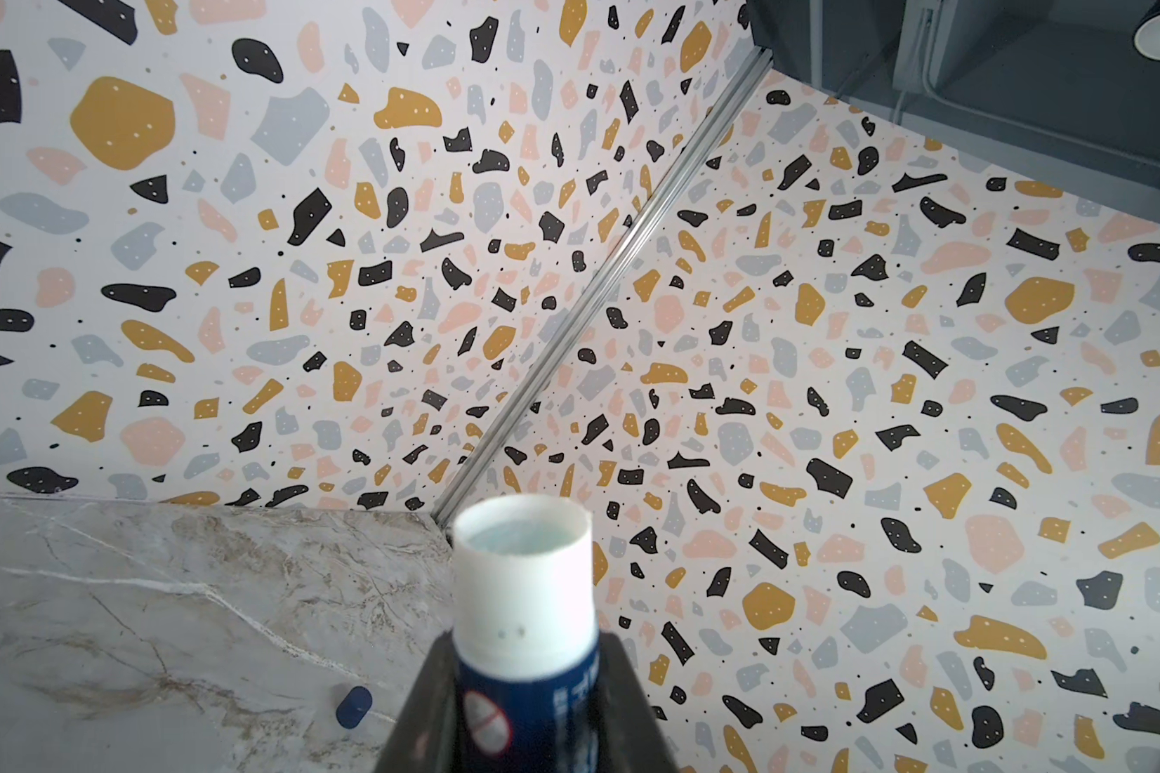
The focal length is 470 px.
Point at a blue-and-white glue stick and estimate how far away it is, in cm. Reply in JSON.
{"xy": [526, 632], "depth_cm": 7.1}
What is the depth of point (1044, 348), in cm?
57.7
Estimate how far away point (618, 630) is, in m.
0.732
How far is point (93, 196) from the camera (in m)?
0.370
